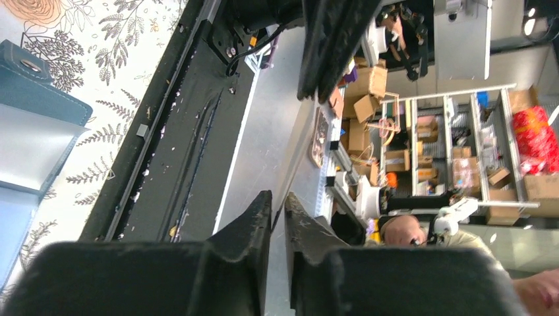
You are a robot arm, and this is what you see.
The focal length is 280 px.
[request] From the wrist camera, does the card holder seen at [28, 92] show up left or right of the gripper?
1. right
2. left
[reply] 2
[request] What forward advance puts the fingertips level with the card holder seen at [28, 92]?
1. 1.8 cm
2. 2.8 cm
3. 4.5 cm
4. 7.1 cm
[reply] 4
